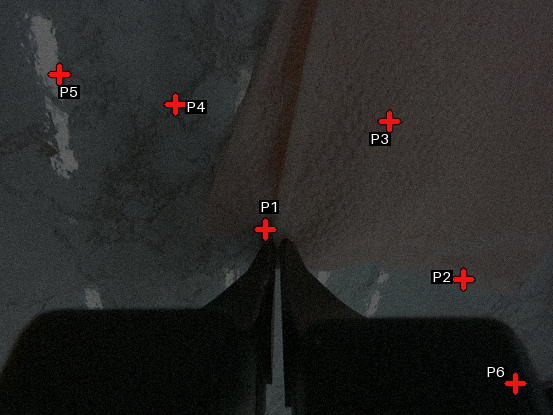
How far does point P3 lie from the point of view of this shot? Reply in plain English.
Point P3 has a depth from the camera of 5.4 inches.
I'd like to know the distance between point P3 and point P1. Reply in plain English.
The distance separating point P3 and point P1 is roughly 2.7 inches.
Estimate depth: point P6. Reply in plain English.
From where the picture was taken, point P6 is about 1.2 inches away.
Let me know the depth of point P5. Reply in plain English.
The camera is separated from point P5 by 3.7 inches.
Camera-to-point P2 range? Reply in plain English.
Point P2 appears at a camera distance of 8.8 inches.
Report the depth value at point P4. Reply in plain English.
From the lens, point P4 is about 4.3 inches away.
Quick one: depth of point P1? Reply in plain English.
The estimated depth of point P1 from the camera is 5.8 inches.
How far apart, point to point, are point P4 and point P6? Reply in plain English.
The distance from point P4 to point P6 is 4.3 inches.
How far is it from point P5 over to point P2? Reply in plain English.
Taking depth into account, point P5 and point P2 are 9.4 inches apart.
